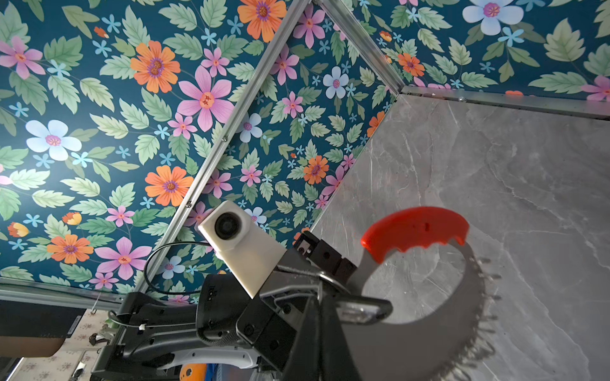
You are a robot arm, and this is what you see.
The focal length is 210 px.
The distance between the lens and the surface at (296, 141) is 704 mm.
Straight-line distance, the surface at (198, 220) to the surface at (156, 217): 110 mm.
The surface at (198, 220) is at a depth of 683 mm.
